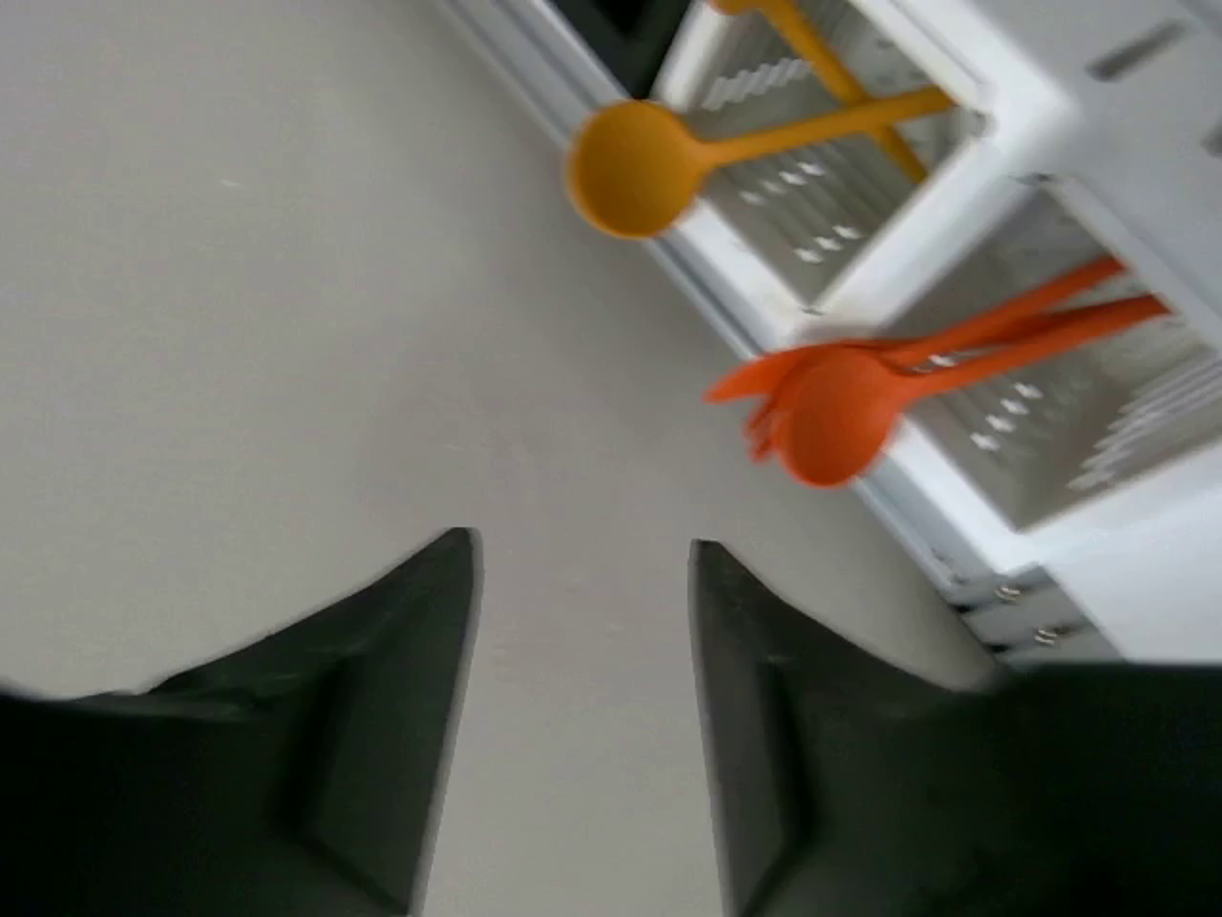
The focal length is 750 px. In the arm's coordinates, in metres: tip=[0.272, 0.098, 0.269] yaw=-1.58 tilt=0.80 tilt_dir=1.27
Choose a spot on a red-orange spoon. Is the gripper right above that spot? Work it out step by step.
Red-orange spoon: pixel (841, 411)
Spot straight below the gripper: (898, 328)
Error right in the picture ≈ -0.003 m
Error up in the picture ≈ -0.021 m
Picture right, in the arm's axes = (cos(yaw), sin(yaw)) = (cos(-1.58), sin(-1.58)) = (-0.009, -1.000)
Picture up, in the arm's axes = (-sin(yaw), cos(yaw)) = (1.000, -0.009)
Move = error right · picture right + error up · picture up = -0.003 · (-0.009, -1.000) + (-0.021) · (1.000, -0.009) = (-0.021, 0.003) m
Goal = tip + move = (0.272, 0.098) + (-0.021, 0.003) = (0.251, 0.101) m
Distance to move = √((-0.021)² + 0.003²) = 0.021 m
Lined up (within 0.02 m)? 0.021 ≥ 0.02, so no
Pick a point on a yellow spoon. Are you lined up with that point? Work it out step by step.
Yellow spoon: pixel (631, 169)
Spot straight below the gripper: (898, 328)
Error right in the picture ≈ -0.085 m
Error up in the picture ≈ 0.033 m
Picture right, in the arm's axes = (cos(yaw), sin(yaw)) = (cos(-1.58), sin(-1.58)) = (-0.009, -1.000)
Picture up, in the arm's axes = (-sin(yaw), cos(yaw)) = (1.000, -0.009)
Move = error right · picture right + error up · picture up = -0.085 · (-0.009, -1.000) + 0.033 · (1.000, -0.009) = (0.034, 0.085) m
Goal = tip + move = (0.272, 0.098) + (0.034, 0.085) = (0.306, 0.183) m
Distance to move = √(0.034² + 0.085²) = 0.092 m
Lined up (within 0.02 m)? 0.092 ≥ 0.02, so no
